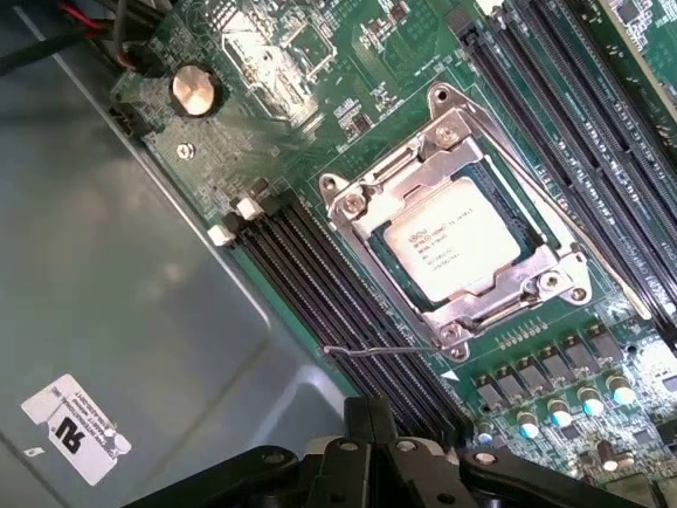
**Question:** What's the range from the camera to the spot at [270, 294]?
1) 13.3 cm
2) 22.7 cm
**Answer:** 2)

**Question:** What's the range from the camera to the spot at [586, 407]?
1) 38.0 cm
2) 19.1 cm
**Answer:** 2)

**Question:** What's the range from the camera to the spot at [408, 182]?
1) 8.4 cm
2) 18.1 cm
3) 3.9 cm
**Answer:** 2)

**Question:** What's the range from the camera to the cpu seen at [450, 237]?
1) 18.4 cm
2) 2.0 cm
3) 4.2 cm
4) 8.8 cm
**Answer:** 1)

**Question:** What's the range from the camera to the green motherboard seen at [345, 66]?
1) 18.1 cm
2) 9.7 cm
**Answer:** 1)

**Question:** What's the range from the camera to the spot at [158, 137]?
1) 21.6 cm
2) 31.7 cm
3) 46.4 cm
**Answer:** 1)

**Question:** Would you say the spot at [126, 288] is behind the spot at [230, 132], depth-wise, from the camera's view?
1) No
2) Yes
**Answer:** 1)

**Question:** Depth estimate for the spot at [29, 205], please.
1) 47.6 cm
2) 82.6 cm
3) 15.8 cm
4) 27.4 cm
**Answer:** 3)

